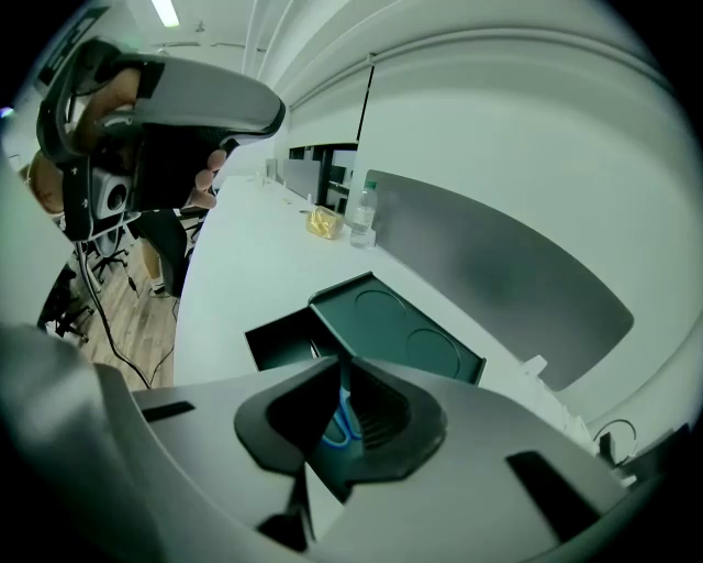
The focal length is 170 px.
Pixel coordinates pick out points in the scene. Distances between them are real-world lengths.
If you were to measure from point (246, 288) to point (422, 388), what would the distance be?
376 mm

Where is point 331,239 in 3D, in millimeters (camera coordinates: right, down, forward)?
(-73, -144, 600)

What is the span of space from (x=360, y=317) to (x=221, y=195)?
1409 millimetres

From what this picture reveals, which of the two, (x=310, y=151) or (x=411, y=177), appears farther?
(x=310, y=151)

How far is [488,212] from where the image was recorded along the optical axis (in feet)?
0.910

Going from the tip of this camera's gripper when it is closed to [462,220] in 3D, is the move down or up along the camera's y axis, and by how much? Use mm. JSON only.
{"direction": "up", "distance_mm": 186}

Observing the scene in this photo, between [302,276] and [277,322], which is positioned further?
[302,276]

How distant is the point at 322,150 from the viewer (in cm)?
151.9

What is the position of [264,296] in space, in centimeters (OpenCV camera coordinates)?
(-18.3, 3.9, 32.4)

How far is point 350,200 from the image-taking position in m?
1.119

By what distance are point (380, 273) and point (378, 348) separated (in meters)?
0.291

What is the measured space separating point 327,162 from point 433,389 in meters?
2.042

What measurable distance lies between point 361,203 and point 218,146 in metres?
0.465

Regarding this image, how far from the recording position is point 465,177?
0.499m

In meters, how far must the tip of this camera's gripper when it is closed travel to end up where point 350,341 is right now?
0.102

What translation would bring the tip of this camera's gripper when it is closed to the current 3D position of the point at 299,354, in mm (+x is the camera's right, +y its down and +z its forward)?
(-74, 68, 134)

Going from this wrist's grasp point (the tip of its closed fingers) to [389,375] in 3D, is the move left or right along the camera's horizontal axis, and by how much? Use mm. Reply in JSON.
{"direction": "right", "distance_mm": 28}

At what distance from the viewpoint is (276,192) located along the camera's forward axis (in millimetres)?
1152

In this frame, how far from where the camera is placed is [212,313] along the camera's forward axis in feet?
0.852

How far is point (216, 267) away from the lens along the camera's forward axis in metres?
0.363

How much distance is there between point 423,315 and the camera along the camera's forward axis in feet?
0.848

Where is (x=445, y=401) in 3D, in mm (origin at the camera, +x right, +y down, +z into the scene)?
(38, 50, 52)

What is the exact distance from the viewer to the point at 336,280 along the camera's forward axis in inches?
16.12

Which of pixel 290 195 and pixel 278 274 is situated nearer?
pixel 278 274

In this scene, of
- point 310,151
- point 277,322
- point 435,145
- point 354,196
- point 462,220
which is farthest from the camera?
point 310,151

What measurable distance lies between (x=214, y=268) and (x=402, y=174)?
0.868 meters

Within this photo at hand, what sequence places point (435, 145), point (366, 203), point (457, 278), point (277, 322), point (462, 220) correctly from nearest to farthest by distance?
point (277, 322) → point (462, 220) → point (457, 278) → point (366, 203) → point (435, 145)
